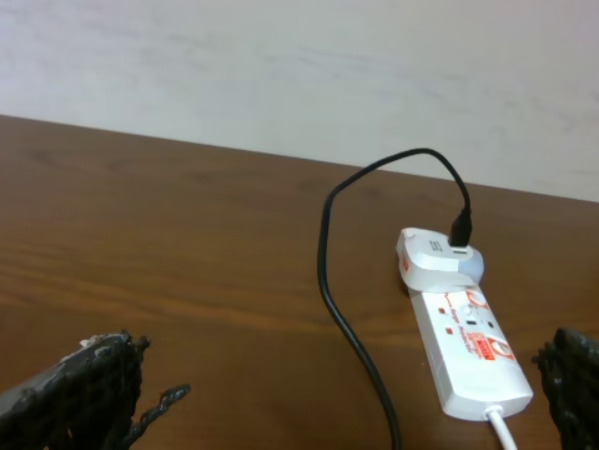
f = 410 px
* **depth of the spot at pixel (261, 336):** 12.5 in.
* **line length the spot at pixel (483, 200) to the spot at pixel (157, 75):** 19.3 in.
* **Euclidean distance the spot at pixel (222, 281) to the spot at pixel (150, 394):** 4.6 in.
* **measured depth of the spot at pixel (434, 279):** 13.1 in.
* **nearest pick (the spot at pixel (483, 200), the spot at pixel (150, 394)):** The spot at pixel (150, 394).
